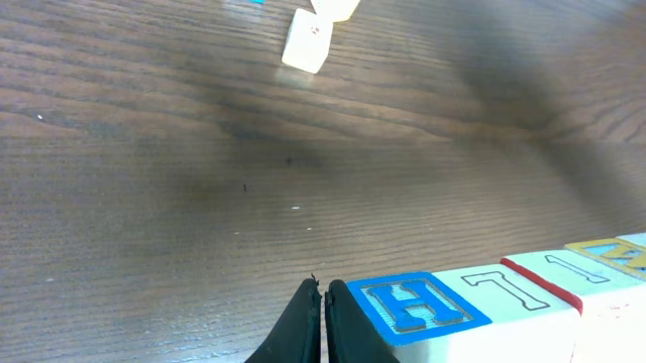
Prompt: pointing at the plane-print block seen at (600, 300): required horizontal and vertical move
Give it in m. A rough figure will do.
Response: I'd say 0.08 m right and 0.00 m down.

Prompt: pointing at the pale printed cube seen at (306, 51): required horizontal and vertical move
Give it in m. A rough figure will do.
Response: I'd say 0.01 m left and 0.05 m up.

